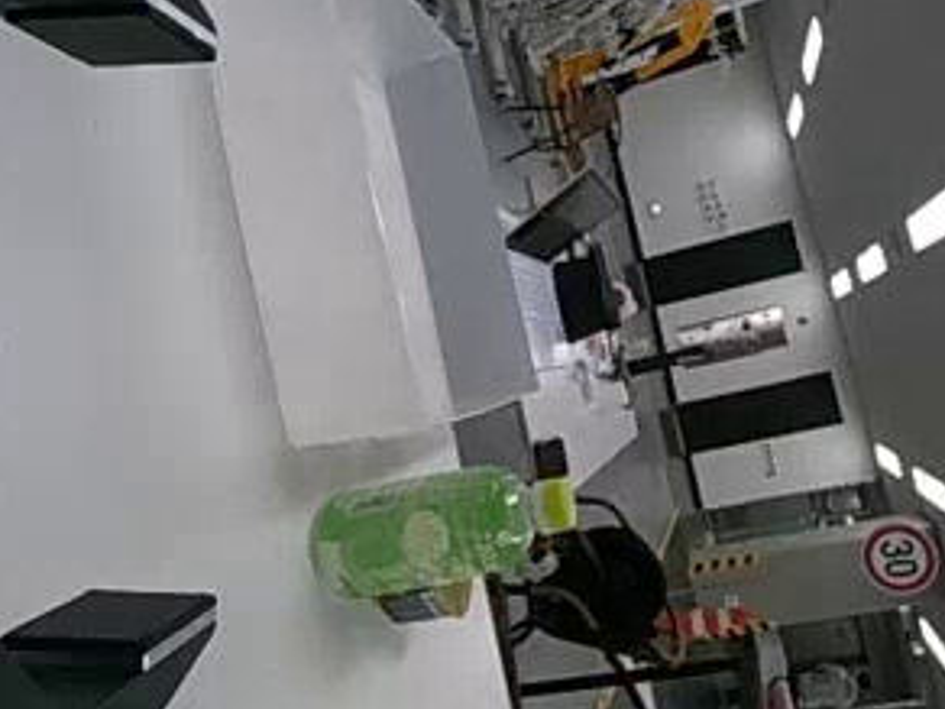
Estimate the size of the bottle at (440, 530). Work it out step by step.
Actual span ~ 15.9 cm
Endpoints: (311, 555), (574, 505)
Span in the image = sqrt((574 - 311)**2 + (555 - 505)**2) = 268 px
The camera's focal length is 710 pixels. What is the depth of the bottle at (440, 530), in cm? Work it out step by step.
Depth = focal length * actual span / span in the image = 710 * 15.9 / 268 = 42.1 cm
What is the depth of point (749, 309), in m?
8.295
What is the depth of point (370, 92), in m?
0.646
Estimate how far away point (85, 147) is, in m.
0.322
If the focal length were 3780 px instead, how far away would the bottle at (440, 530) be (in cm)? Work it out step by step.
Depth = focal length * actual span / span in the image = 3780 * 15.9 / 268 = 224.3 cm
